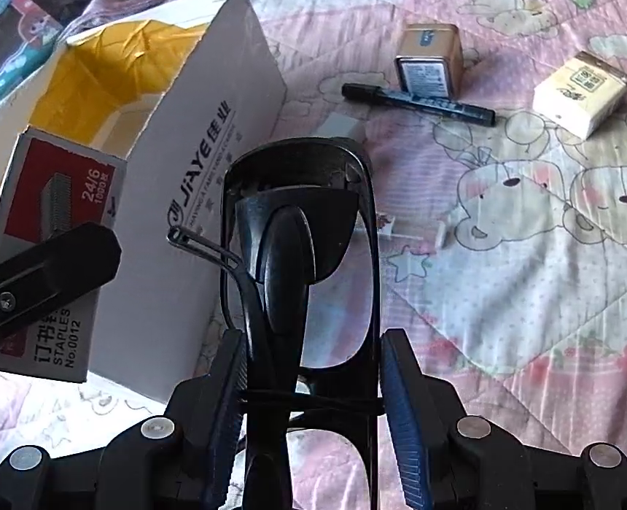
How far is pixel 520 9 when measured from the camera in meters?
0.386

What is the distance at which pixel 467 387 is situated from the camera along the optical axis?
9.12 inches

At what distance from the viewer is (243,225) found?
128 millimetres

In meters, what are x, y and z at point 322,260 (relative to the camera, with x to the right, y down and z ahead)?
(0.002, 0.002, 0.120)

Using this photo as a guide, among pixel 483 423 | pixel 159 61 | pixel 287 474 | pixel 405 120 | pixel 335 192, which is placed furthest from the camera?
pixel 159 61

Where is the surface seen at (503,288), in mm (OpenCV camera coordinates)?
(115, 21, 255)

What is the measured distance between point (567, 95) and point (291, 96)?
248 millimetres

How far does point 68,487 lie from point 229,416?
38 millimetres

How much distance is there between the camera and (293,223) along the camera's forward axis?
0.119 metres

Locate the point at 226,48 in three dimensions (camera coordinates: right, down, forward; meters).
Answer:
(-0.064, -0.151, 0.301)

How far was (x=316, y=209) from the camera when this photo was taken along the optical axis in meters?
0.122

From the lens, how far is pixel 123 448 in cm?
7.2

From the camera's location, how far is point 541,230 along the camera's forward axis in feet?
0.872

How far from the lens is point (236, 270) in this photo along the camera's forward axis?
0.123m

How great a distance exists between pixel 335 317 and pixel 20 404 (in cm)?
28.5

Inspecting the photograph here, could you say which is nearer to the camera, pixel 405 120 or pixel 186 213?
pixel 186 213

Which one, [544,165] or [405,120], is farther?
[405,120]

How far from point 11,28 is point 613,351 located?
3.055 feet

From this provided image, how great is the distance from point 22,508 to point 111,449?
0.071 ft

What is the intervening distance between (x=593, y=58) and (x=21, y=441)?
57.1 centimetres

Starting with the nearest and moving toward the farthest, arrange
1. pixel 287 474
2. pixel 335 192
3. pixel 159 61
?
pixel 287 474, pixel 335 192, pixel 159 61

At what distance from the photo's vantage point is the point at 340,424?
4.66 inches
